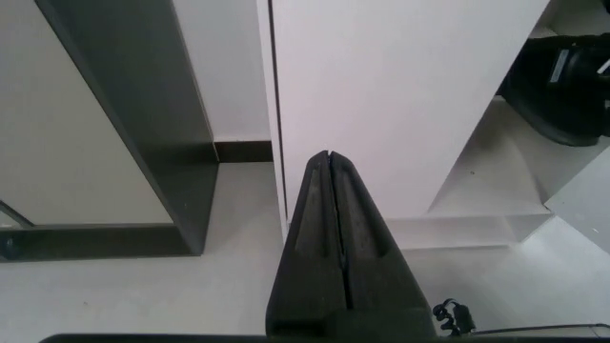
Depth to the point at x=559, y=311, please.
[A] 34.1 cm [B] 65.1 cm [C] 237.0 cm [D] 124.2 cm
B
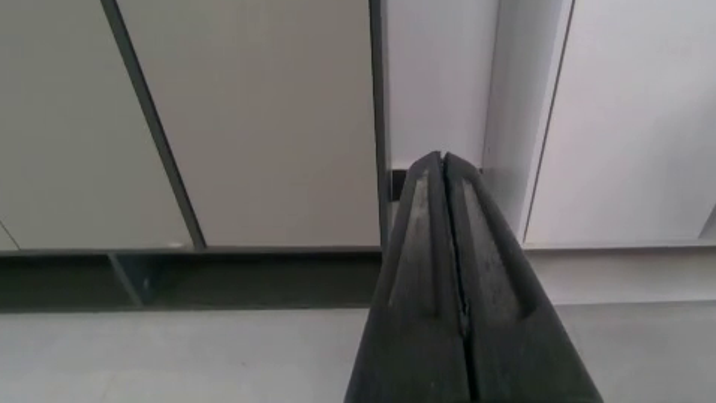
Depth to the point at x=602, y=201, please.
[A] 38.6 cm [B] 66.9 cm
B
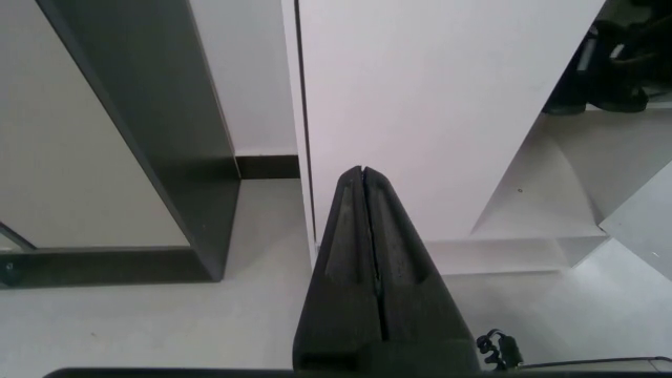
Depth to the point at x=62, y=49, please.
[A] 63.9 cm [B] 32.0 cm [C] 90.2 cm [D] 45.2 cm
B
